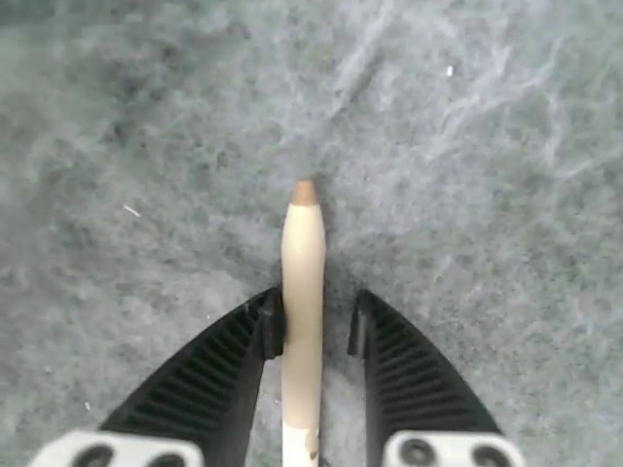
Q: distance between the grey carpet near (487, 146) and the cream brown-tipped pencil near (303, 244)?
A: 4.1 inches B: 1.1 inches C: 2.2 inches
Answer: C
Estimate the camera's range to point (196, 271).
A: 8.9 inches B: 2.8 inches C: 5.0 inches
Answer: C
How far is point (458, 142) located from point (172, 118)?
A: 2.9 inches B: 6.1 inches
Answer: A
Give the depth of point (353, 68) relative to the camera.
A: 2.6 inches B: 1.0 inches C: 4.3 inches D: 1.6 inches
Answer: C
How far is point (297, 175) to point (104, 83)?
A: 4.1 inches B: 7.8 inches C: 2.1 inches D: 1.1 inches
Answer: C
